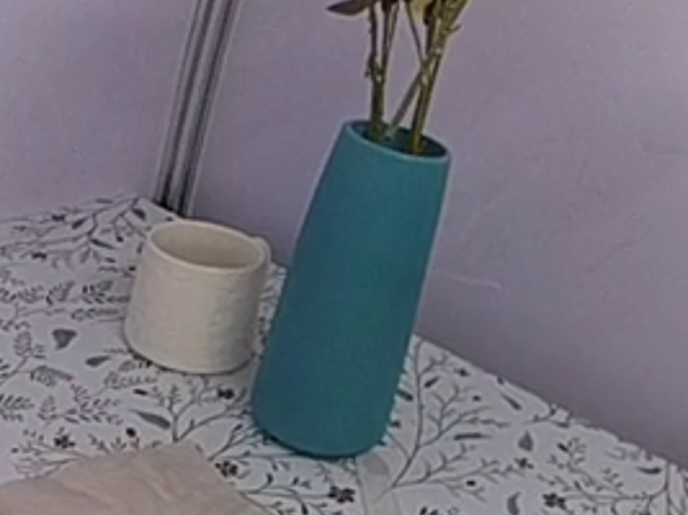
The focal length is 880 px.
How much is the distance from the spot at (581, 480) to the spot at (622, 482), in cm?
4 centimeters

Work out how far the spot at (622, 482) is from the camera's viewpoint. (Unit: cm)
64 centimeters

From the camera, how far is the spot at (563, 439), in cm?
69 centimeters

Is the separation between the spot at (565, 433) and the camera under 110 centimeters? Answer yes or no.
Yes

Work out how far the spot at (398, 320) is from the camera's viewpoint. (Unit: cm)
55 centimeters

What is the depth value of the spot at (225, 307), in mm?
628 millimeters

